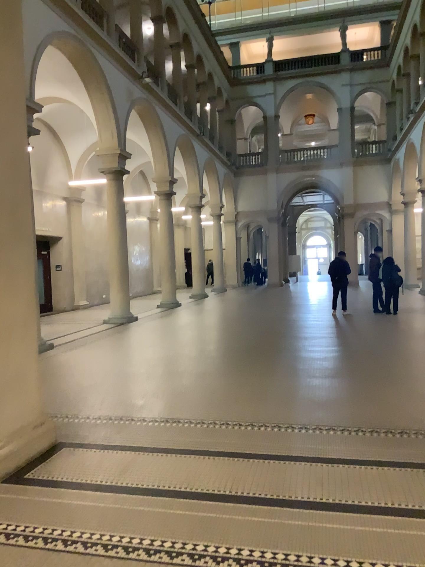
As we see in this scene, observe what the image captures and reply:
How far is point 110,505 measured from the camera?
3.02 metres

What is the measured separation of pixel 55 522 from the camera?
9.30 feet

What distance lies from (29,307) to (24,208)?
84 centimetres

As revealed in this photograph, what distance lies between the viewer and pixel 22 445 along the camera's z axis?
373cm

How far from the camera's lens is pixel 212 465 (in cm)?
359

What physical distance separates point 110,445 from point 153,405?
0.91m

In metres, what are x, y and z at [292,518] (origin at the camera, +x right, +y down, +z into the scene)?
(0.48, 1.43, 2.79)

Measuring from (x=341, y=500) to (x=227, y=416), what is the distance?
1.72 metres

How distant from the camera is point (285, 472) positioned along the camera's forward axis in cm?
343

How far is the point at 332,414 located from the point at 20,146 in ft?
12.3

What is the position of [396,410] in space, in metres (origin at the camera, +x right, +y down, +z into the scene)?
(1.77, 1.27, 4.50)

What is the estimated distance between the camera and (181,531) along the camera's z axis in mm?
2707

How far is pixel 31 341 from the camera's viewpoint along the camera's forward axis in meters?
4.02

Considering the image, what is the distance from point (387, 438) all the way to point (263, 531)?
68.7 inches

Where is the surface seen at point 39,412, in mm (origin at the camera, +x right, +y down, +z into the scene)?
(-1528, 1198, 4176)

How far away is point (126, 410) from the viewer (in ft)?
15.8

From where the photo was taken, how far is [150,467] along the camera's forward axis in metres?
3.59
